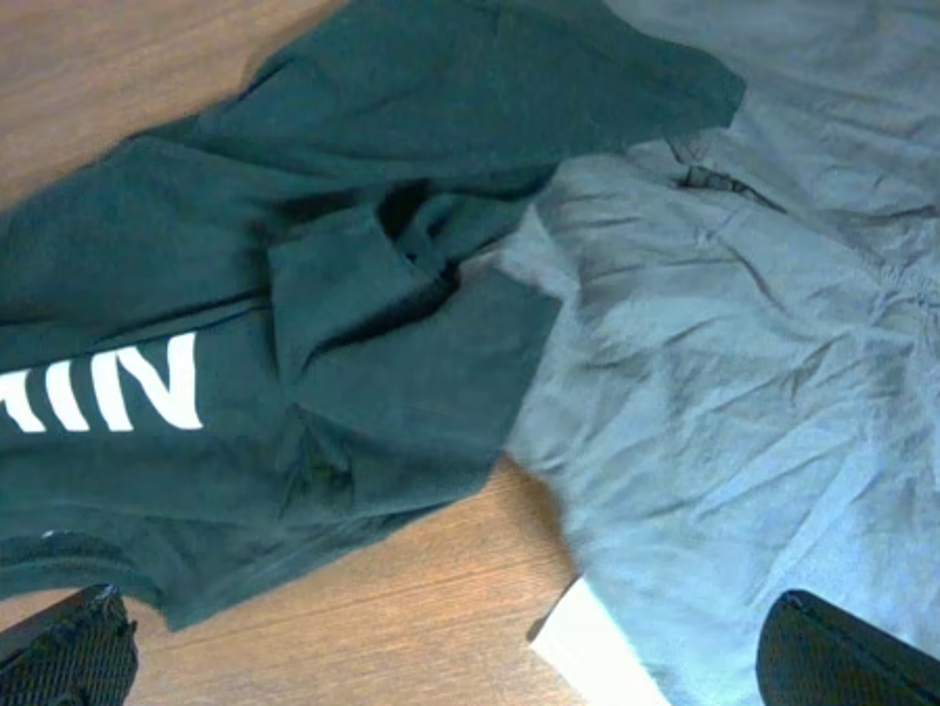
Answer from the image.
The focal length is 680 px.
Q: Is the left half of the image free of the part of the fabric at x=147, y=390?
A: No
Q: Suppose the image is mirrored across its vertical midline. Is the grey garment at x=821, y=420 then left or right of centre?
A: Left
